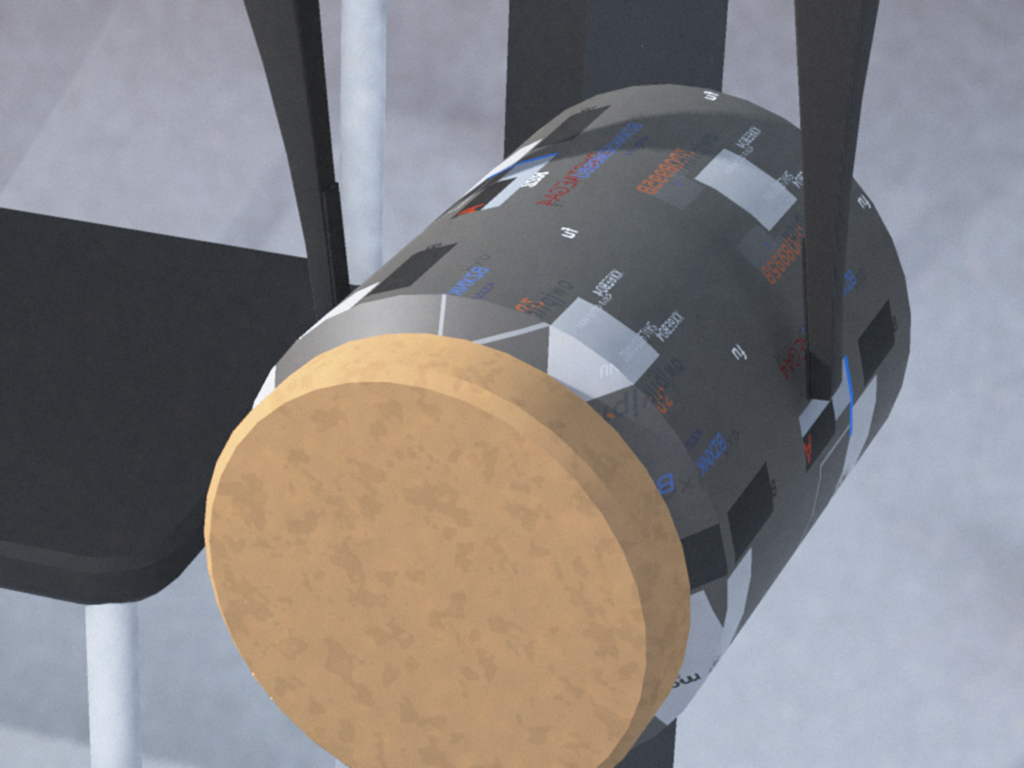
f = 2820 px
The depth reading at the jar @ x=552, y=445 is 0.406 meters.
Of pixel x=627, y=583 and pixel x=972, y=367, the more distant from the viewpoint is pixel x=972, y=367.
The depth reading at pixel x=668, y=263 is 0.446 meters.
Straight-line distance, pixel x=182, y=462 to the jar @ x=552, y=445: 1.205 meters.
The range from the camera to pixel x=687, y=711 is 2.226 meters.
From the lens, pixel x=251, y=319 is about 1.768 meters away.
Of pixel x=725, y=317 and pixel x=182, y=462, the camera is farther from pixel x=182, y=462.
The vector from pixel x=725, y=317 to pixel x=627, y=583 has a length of 0.055 meters.
